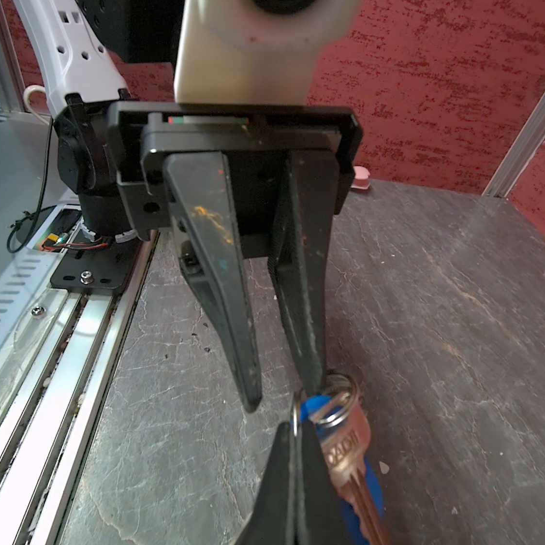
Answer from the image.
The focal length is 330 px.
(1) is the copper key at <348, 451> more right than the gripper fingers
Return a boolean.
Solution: true
